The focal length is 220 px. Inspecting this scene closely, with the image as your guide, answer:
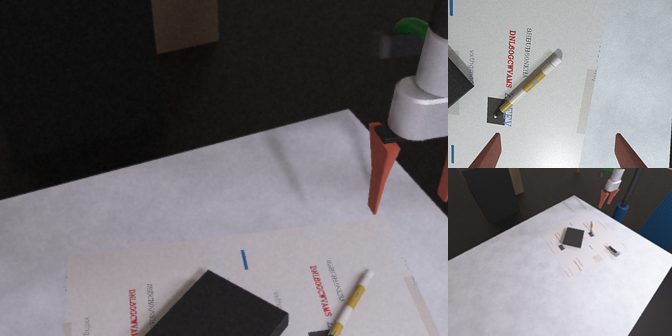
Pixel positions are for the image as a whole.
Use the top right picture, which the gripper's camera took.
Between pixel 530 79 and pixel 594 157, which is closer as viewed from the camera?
pixel 530 79

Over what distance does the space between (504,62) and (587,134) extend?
0.522 ft

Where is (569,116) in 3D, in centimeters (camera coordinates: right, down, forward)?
(1.5, 4.8, 31.3)

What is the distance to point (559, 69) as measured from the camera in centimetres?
29.6

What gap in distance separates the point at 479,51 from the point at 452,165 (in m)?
0.196

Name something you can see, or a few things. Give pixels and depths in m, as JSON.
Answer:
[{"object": "pen", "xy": [528, 85], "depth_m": 0.293}]

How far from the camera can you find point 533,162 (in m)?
0.335

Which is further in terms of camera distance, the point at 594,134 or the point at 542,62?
the point at 594,134

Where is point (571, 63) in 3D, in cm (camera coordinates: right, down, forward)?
(1.6, -2.7, 29.4)

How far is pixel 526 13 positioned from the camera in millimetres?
280

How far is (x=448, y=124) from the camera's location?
32.6 cm

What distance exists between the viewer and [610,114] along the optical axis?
309 mm

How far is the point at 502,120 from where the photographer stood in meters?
0.320

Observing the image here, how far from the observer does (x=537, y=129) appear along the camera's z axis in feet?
1.052

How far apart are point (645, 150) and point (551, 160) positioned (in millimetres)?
143

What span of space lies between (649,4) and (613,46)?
0.064m

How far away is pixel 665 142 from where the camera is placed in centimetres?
31.6
